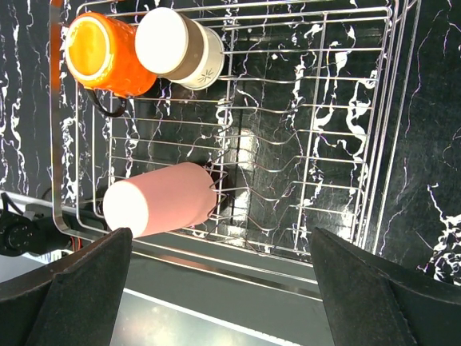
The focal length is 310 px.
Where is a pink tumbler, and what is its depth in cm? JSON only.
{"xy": [173, 197], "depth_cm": 34.0}
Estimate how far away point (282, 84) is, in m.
0.393
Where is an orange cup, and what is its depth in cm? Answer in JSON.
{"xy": [101, 55], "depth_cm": 35.9}
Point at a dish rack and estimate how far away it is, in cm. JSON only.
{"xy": [288, 132], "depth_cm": 39.9}
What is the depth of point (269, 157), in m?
0.413
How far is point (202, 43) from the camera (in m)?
0.337
